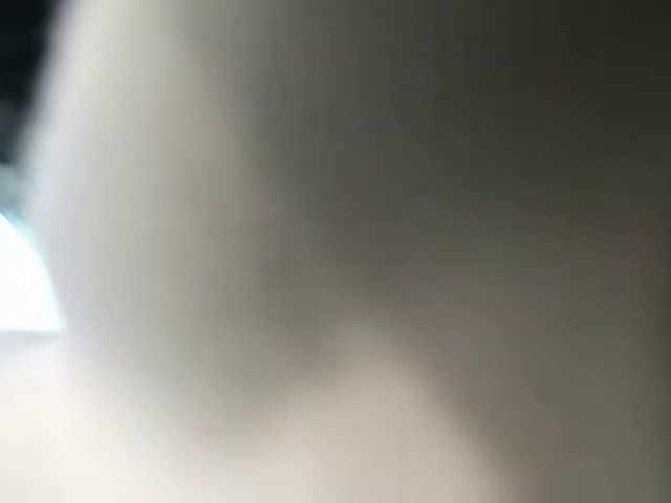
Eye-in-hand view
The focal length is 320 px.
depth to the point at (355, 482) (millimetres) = 68
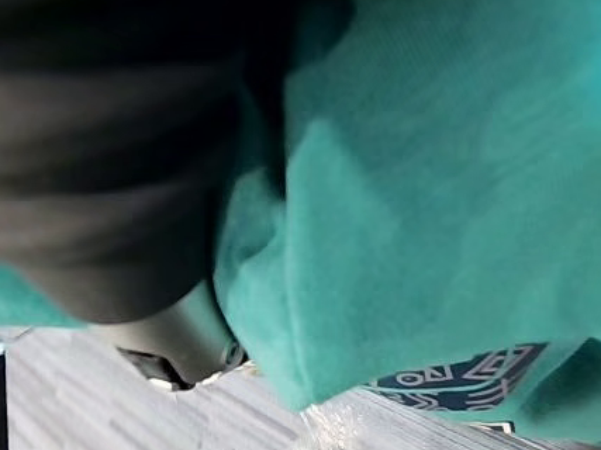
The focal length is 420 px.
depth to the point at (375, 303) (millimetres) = 63
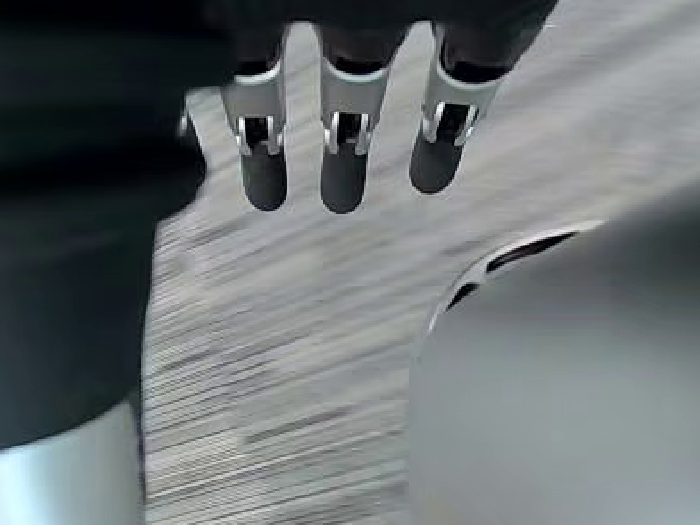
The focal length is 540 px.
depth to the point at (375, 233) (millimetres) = 577
